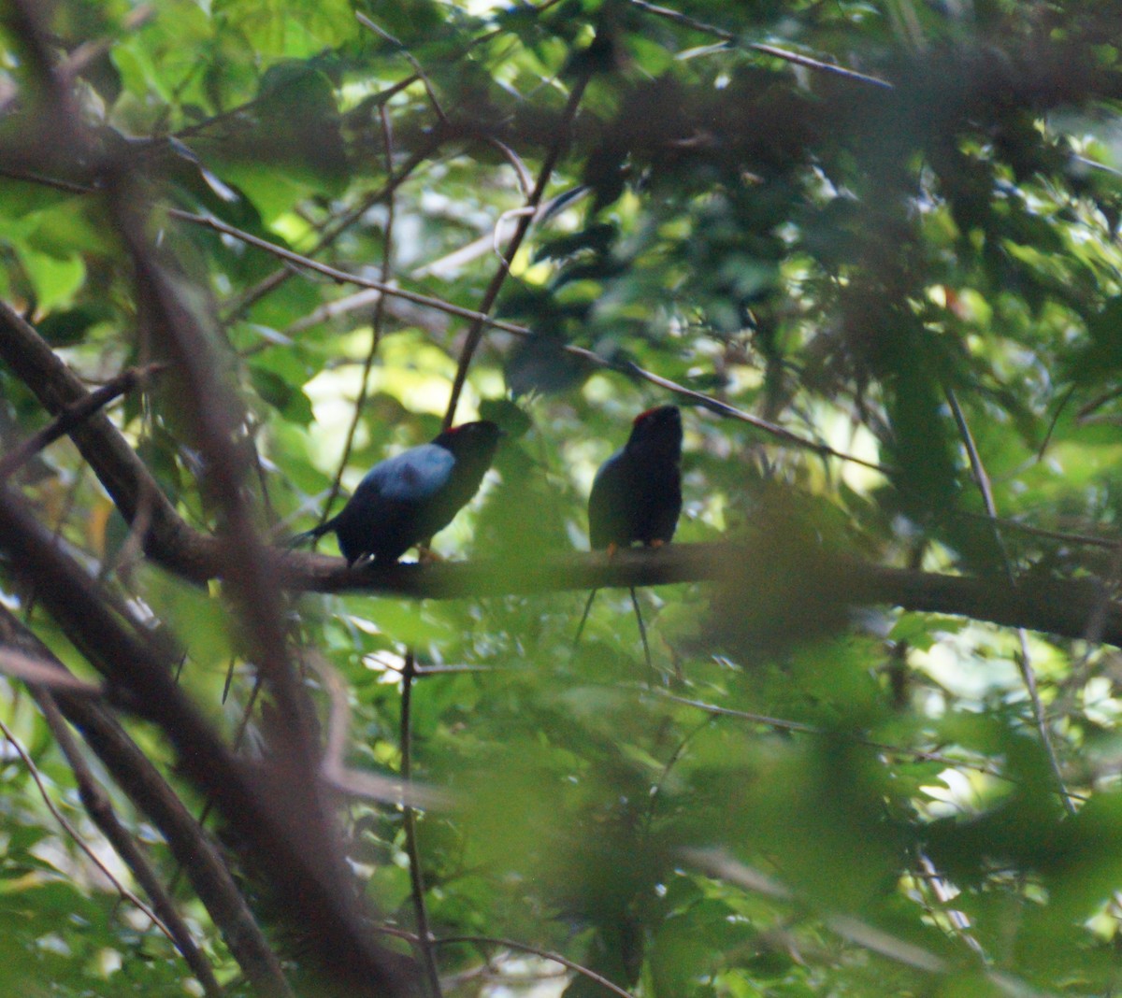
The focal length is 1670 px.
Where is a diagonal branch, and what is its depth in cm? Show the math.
Pixel: (515, 242)
Endpoints: (444, 427), (589, 64)
Size in pixels = sqrt((589 - 444)**2 + (427 - 64)**2) = 391 px
True size ~ 17.0 cm
Depth = focal length * true size / size in pixels = 1670 * 17.0 / 391 = 72.6 cm
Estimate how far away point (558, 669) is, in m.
0.455
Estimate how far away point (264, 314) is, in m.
0.862
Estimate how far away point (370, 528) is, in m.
0.873
